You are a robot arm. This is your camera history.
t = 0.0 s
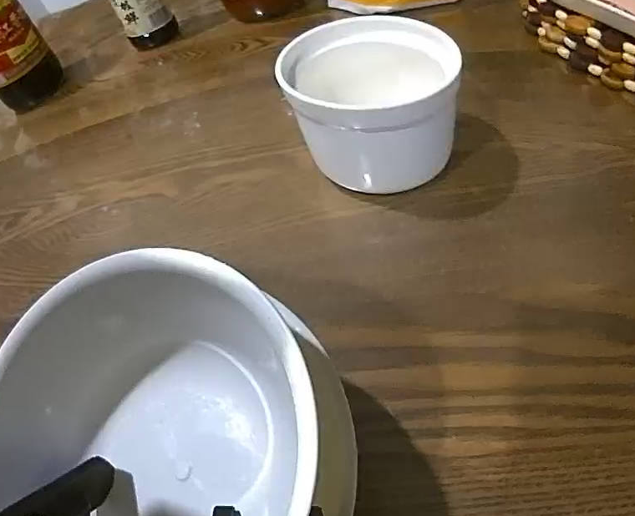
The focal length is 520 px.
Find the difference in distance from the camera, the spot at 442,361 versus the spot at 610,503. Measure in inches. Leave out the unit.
1.8

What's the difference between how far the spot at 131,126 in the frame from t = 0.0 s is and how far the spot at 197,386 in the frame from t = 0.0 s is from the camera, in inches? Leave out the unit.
7.0

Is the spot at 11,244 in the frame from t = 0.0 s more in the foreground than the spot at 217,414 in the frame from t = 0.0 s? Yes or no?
no

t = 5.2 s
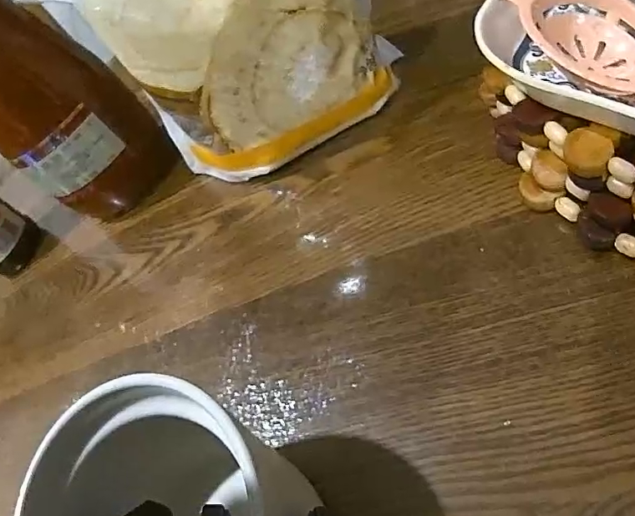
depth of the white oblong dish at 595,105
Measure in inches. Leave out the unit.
5.5

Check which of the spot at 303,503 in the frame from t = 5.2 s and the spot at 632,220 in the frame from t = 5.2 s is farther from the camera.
spot at 632,220 in the frame from t = 5.2 s

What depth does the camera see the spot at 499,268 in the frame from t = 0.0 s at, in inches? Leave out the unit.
8.7

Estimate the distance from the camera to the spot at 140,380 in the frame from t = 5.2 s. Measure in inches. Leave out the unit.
4.9

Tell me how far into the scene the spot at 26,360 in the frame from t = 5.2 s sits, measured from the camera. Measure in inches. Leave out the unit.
10.2

